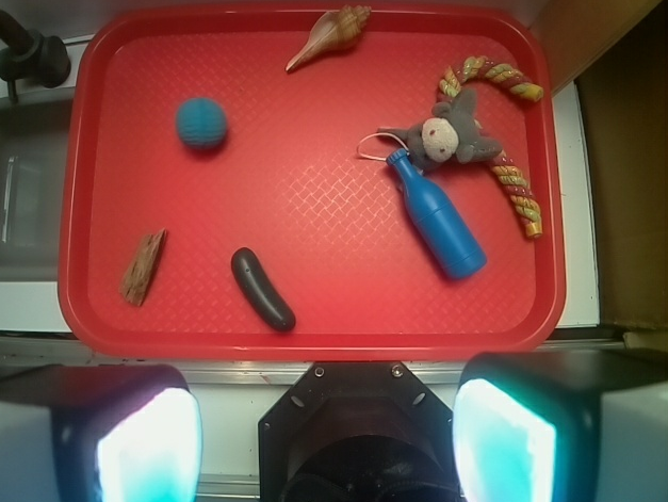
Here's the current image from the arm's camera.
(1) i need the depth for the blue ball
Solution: 0.264 m
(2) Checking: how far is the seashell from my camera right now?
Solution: 0.283 m
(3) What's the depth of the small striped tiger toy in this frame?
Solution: not visible
